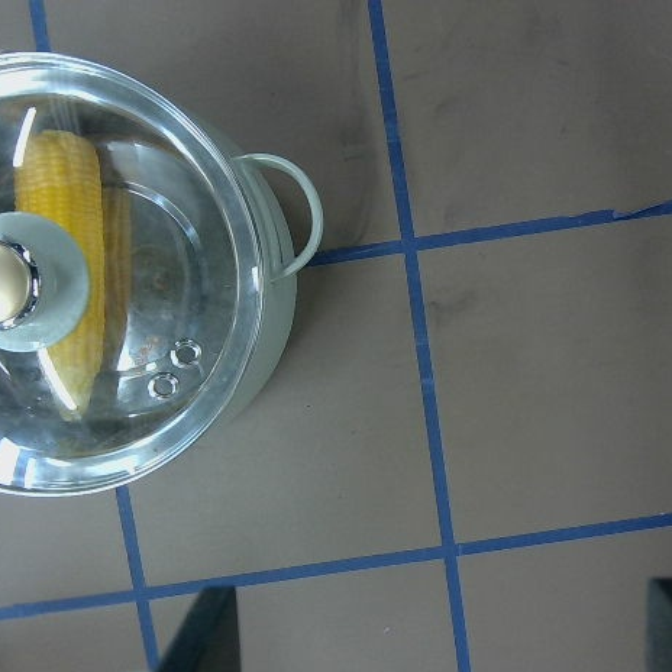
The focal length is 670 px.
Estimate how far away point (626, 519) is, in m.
0.52
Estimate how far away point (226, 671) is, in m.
0.13
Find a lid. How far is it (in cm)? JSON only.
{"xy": [167, 261], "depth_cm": 41.9}
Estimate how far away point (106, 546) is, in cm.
51.9
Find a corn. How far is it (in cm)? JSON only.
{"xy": [64, 203], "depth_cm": 39.9}
